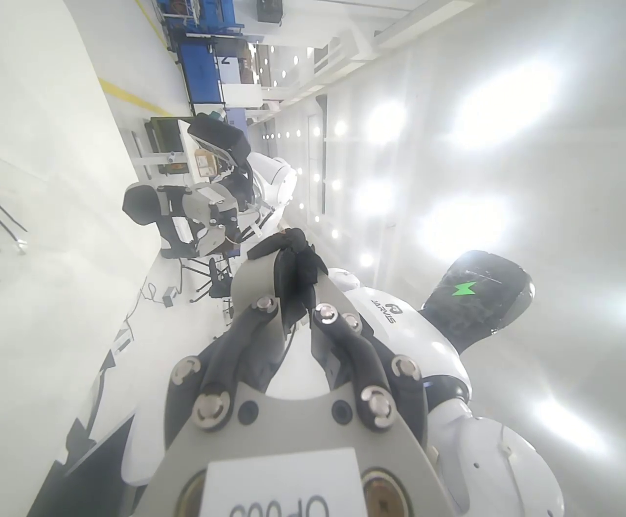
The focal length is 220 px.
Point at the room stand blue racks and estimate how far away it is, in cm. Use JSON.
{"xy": [203, 83], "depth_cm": 561.1}
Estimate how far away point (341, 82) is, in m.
7.247
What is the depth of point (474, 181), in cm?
457.8
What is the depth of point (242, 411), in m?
0.061
